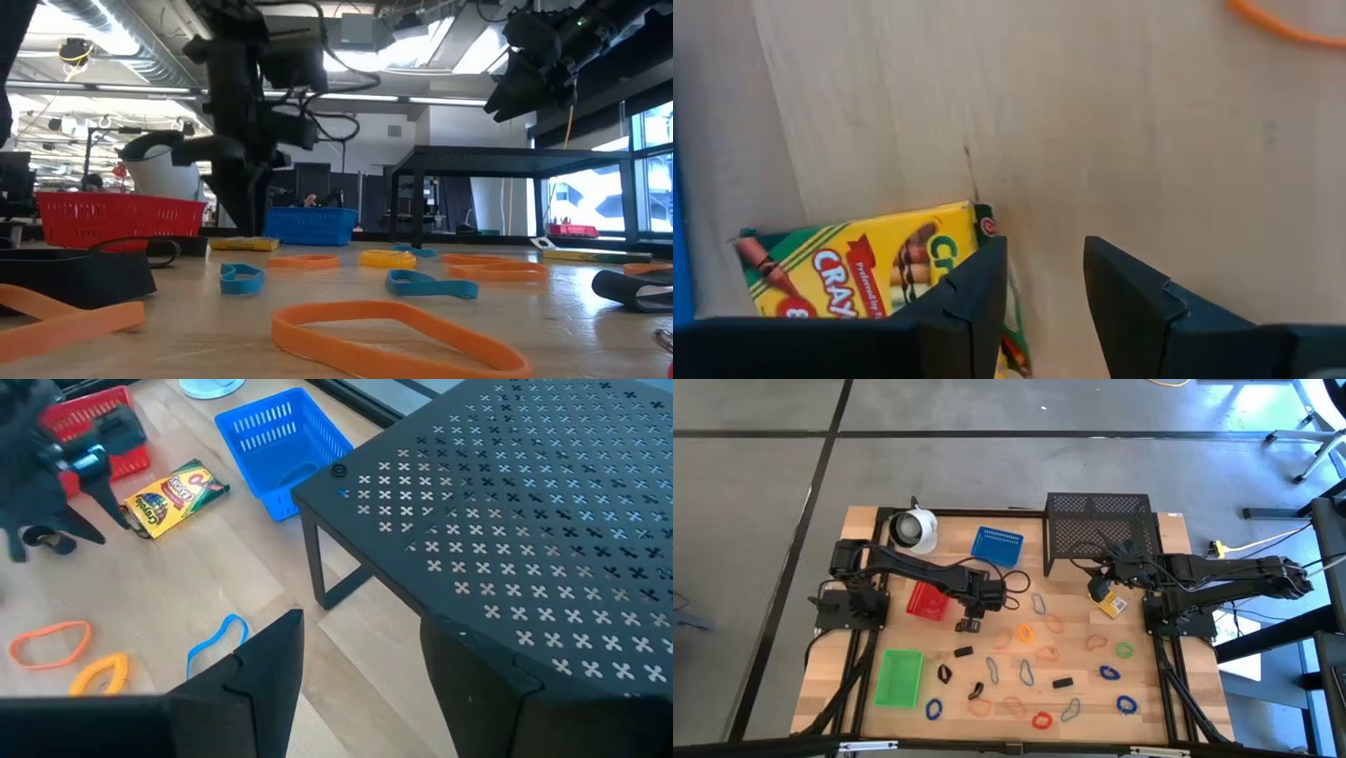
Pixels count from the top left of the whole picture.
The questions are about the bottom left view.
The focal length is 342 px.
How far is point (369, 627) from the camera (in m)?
0.307
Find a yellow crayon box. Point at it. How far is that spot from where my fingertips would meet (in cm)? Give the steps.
Where the fingertips would meet: at (367, 624), depth: about 10.9 cm
Yellow crayon box: at (177, 495), depth: about 39.6 cm
Ahead = object depth - fingertip depth = 39.6 - 10.9 = 28.7 cm
Right of the fingertips: about -19.5 cm
Down from the fingertips: about -10.1 cm
Total distance = sqrt(ahead^2 + right^2 + down^2) = sqrt(28.7^2 + (-19.5)^2 + (-10.1)^2) = 36.1 cm
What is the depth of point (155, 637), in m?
0.314
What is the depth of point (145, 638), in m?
0.314
